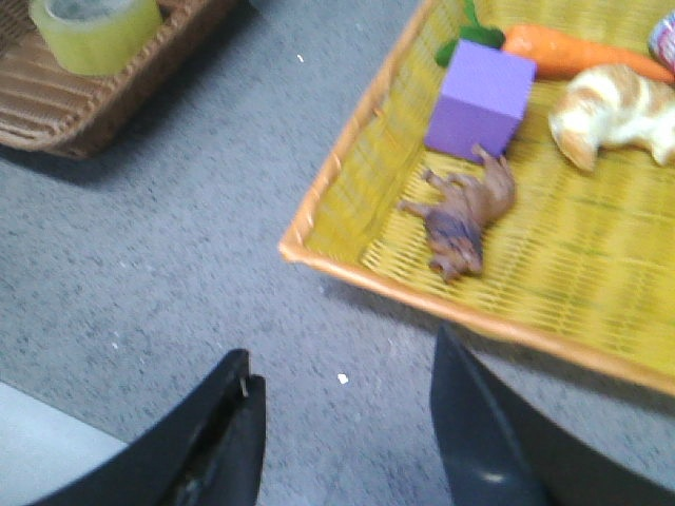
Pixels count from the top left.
Measure how far the croissant at pixel 610,108 sits above or below the gripper's centerline in the wrist view.
Options: down by 27 millimetres | up by 27 millimetres
up by 27 millimetres
To point my fingers straight at the purple block, up or down in my image?
Options: up | down
up
In order to align with the croissant at pixel 610,108, should the arm translate left or right?
Options: left | right
right
How much more must the gripper move forward for its fingers to be level with the carrot?
Options: 359 millimetres | 544 millimetres | 822 millimetres | 1244 millimetres
359 millimetres
left or right of the gripper, the carrot?
Options: right | left
right
Distance of the purple block from the lens?
Options: 366 millimetres | 217 millimetres | 129 millimetres
366 millimetres
Left or right of the gripper: the purple block?
Options: right | left
right
What advance is still needed to bring the fingertips level with the croissant at pixel 610,108?
Options: 296 millimetres | 70 millimetres | 144 millimetres
296 millimetres
